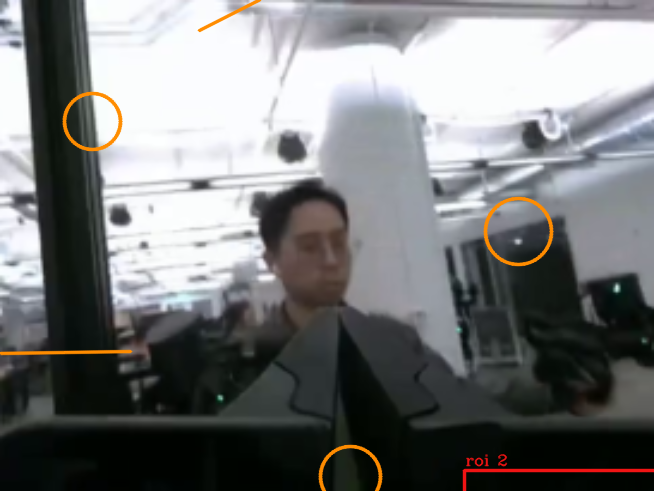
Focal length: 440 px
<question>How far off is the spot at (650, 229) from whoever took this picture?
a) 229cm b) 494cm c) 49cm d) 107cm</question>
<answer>b)</answer>
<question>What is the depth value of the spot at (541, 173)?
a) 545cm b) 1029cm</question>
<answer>a)</answer>
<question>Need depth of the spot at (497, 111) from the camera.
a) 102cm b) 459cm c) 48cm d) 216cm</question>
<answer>b)</answer>
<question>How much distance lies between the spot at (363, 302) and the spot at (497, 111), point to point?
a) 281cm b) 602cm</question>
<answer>a)</answer>
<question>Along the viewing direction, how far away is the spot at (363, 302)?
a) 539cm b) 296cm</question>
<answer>b)</answer>
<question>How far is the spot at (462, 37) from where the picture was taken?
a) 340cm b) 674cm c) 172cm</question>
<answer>a)</answer>
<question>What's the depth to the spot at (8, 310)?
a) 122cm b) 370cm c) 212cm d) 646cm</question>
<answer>b)</answer>
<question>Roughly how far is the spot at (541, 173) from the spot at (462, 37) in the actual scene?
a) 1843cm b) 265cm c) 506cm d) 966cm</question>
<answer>b)</answer>
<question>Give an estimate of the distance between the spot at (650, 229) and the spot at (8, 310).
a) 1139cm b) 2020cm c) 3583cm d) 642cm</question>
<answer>d)</answer>
